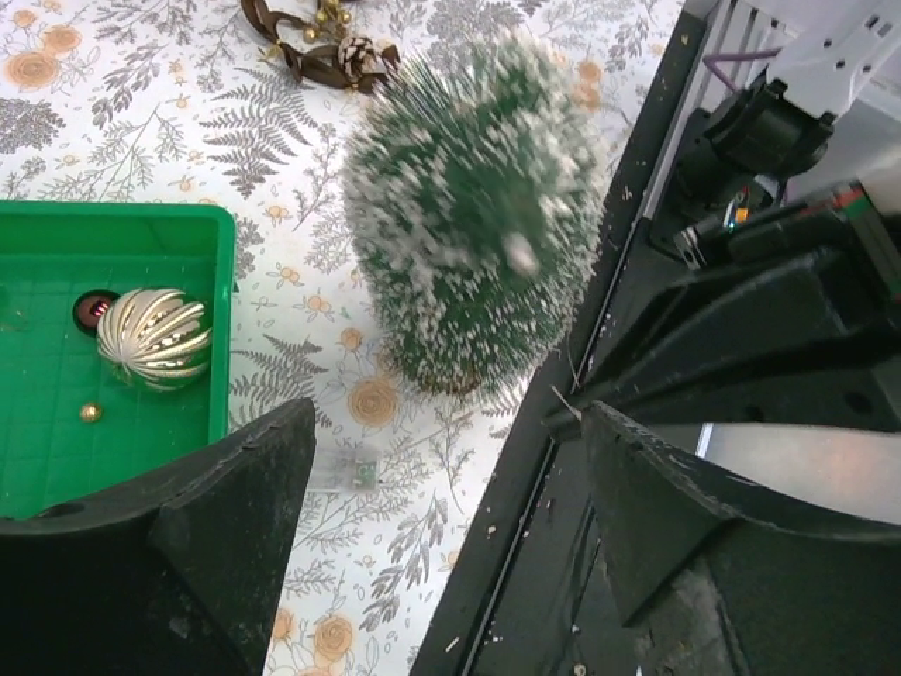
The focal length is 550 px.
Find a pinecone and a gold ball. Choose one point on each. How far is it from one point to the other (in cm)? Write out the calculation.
Pinecone: pixel (358, 57), depth: about 51.8 cm
Gold ball: pixel (92, 411), depth: about 39.7 cm
Offset in the image plane: about 36.6 cm
Depth offset = 51.8 - 39.7 = 12.1 cm
Total distance = sqrt(offset in the image plane^2 + depth offset^2) = sqrt(36.6^2 + 12.1^2) = 38.5 cm
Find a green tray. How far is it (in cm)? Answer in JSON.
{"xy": [61, 249], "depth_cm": 42.8}
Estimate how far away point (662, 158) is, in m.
0.598
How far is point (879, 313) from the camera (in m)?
0.139
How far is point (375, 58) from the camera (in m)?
0.530
